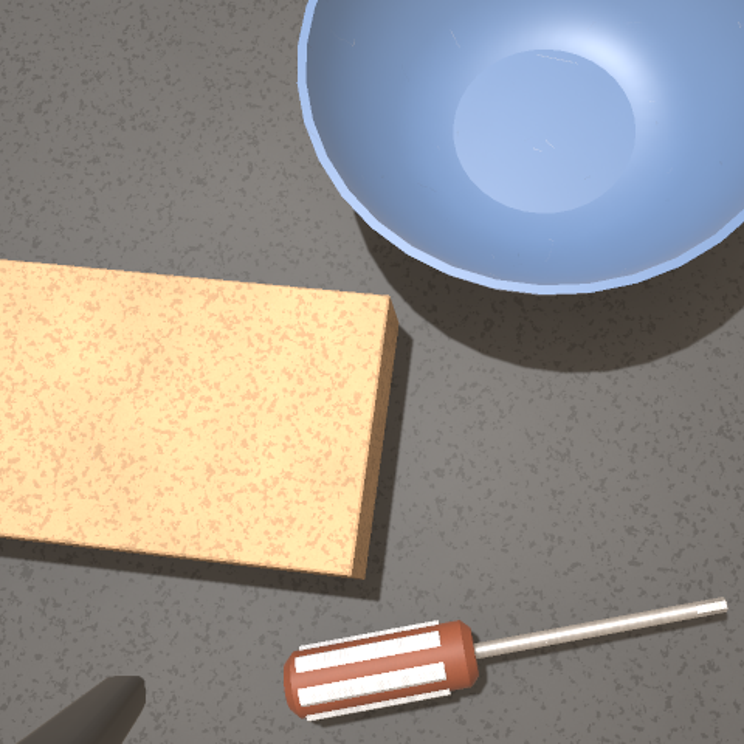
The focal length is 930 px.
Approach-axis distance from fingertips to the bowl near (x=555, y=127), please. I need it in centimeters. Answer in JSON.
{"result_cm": 24.5}
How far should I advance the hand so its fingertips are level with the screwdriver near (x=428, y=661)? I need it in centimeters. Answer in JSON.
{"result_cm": 15.5}
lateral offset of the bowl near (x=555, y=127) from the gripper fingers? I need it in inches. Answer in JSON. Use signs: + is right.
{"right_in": 1.6}
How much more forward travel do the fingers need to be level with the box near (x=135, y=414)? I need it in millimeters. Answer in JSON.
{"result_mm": 180}
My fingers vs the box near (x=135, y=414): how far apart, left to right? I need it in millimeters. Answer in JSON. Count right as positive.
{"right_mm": -104}
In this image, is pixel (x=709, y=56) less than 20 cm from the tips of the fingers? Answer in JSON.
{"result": false}
